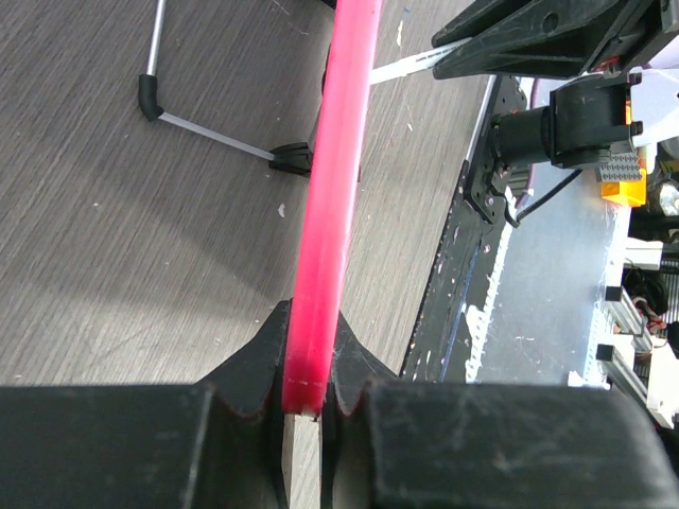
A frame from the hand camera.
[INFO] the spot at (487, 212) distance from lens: 21.4 inches
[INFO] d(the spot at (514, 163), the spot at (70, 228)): 19.0 inches
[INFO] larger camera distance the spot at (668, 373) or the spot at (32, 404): the spot at (668, 373)
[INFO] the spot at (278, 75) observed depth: 13.3 inches
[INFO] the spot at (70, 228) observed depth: 9.3 inches
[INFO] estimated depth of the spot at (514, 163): 21.9 inches
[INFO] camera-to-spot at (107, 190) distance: 9.9 inches
